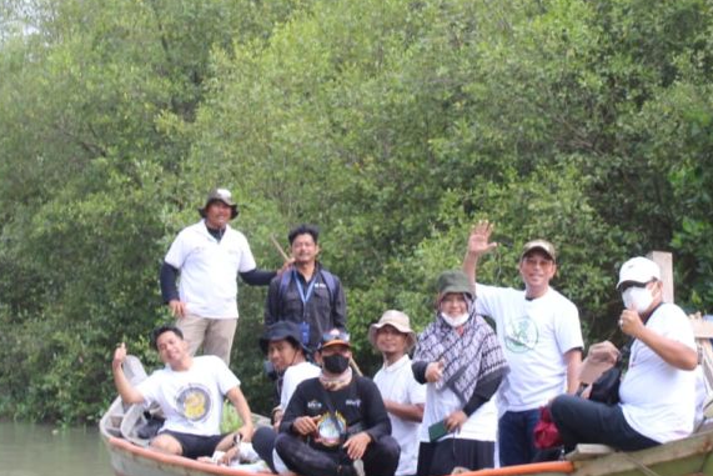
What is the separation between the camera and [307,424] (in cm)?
1046

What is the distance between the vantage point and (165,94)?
97.5ft

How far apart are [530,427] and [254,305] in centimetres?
1354

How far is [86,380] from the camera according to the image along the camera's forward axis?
29.0 m

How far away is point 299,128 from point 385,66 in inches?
60.9

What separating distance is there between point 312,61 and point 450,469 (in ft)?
46.6

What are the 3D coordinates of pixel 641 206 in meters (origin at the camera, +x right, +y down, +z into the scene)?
(3.02, -0.33, 19.03)

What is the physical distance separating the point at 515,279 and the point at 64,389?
12078mm

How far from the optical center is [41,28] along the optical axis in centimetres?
3412

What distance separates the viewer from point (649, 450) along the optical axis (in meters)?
8.98

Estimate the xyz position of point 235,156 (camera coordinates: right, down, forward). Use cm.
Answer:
(-159, -107, 2395)

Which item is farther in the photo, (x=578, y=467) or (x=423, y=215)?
(x=423, y=215)

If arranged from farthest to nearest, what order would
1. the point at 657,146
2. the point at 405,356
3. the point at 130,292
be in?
the point at 130,292, the point at 657,146, the point at 405,356

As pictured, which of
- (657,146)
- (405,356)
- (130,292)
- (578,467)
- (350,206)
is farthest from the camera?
(130,292)

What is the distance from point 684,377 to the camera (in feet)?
29.8

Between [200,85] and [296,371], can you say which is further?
[200,85]

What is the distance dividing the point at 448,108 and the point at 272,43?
5339mm

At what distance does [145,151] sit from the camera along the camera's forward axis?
29942mm

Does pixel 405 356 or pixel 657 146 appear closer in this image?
pixel 405 356

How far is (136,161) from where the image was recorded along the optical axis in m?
28.2

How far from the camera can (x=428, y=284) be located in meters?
18.4

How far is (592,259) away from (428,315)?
5.81ft

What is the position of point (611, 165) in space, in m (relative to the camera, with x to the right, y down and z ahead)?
(2.67, -0.76, 18.81)
